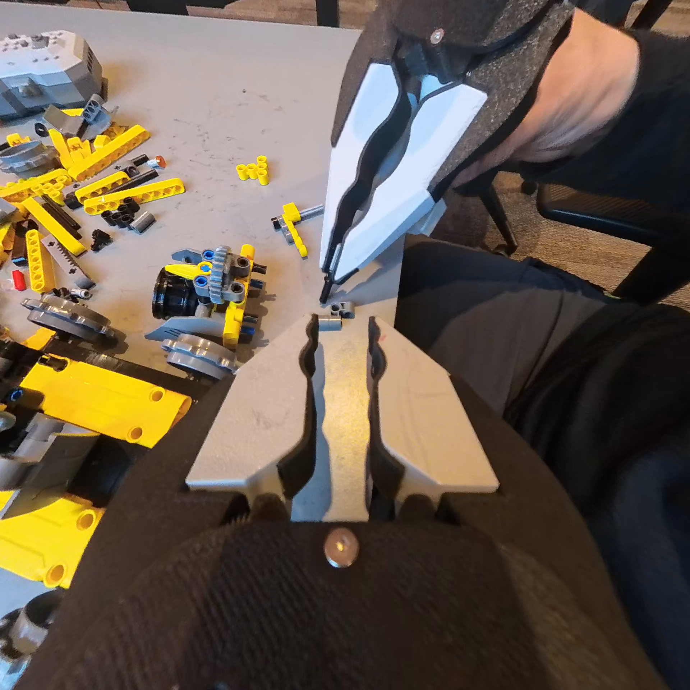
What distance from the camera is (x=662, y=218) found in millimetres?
255

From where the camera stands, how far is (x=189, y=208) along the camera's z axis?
8.67 inches

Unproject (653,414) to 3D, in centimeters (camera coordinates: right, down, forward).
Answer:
(16.4, 3.7, 15.4)

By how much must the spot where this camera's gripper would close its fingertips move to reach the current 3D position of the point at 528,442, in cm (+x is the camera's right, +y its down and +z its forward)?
(12.8, 8.3, 4.9)

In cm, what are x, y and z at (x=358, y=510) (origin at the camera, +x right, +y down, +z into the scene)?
(0.7, 8.1, 14.1)

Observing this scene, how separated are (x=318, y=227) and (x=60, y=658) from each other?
0.216 meters

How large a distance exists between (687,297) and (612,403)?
1269 mm

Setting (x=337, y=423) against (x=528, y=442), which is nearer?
(x=337, y=423)

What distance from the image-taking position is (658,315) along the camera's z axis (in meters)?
0.246

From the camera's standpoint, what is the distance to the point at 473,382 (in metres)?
0.257

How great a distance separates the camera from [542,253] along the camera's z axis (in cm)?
103.1

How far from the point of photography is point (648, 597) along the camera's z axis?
0.125 metres

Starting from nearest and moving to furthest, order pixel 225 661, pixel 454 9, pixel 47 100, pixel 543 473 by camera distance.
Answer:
pixel 225 661, pixel 543 473, pixel 454 9, pixel 47 100

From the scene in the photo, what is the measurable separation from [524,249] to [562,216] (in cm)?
90.9

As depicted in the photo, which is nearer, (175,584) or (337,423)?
(175,584)

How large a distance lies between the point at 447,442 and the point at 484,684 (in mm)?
41

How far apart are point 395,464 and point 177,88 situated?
39.0 centimetres

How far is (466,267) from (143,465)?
30.9cm

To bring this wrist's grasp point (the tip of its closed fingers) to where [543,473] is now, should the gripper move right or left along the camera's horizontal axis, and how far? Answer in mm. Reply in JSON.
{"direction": "right", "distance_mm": 45}

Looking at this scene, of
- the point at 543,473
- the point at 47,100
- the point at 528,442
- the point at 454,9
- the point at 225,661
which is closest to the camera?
the point at 225,661

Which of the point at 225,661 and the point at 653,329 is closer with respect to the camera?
the point at 225,661

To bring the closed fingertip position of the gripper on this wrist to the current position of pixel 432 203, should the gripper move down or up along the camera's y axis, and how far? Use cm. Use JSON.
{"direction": "up", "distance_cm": 5.3}

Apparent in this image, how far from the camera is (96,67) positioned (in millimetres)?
269

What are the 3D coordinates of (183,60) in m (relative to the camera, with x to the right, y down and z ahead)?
(-0.167, -0.295, 0.300)

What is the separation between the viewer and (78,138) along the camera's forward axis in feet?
0.794

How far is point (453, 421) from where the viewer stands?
0.257 ft

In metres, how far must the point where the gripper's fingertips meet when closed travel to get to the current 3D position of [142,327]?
0.130
